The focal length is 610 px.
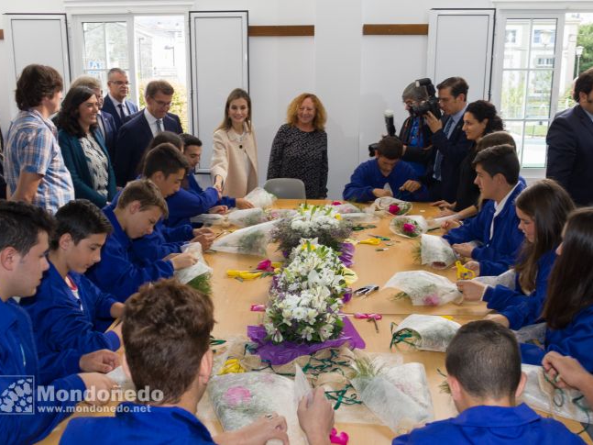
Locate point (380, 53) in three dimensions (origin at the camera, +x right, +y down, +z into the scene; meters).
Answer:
(0.98, -1.96, 7.03)

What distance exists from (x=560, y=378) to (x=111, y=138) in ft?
14.2

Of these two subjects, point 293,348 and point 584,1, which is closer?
point 293,348

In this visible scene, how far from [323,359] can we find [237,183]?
11.1 feet

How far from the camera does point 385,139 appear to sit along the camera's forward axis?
4.92m

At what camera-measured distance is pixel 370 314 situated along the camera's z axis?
254 cm

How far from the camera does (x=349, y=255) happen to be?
338cm

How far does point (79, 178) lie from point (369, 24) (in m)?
4.18

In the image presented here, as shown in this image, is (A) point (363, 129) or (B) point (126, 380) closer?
(B) point (126, 380)

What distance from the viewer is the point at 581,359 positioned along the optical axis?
73.4 inches

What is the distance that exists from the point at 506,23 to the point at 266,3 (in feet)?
9.08

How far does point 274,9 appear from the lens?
706 cm

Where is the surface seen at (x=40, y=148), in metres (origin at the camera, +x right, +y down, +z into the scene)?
(-1.46, -0.42, 3.45)

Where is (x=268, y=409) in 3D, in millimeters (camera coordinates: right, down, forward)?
(-81, 534, 1727)

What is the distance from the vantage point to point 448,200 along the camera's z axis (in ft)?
15.7

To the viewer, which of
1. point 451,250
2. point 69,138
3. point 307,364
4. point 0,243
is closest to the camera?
point 0,243

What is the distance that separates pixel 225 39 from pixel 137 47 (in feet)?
3.78

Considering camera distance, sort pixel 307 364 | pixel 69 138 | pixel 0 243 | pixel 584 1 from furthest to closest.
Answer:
pixel 584 1, pixel 69 138, pixel 307 364, pixel 0 243

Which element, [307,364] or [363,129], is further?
[363,129]

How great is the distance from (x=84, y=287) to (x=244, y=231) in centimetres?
120

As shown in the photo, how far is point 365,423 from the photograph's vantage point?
1.73 m

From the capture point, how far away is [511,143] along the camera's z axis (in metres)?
3.65

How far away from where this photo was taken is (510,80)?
702cm
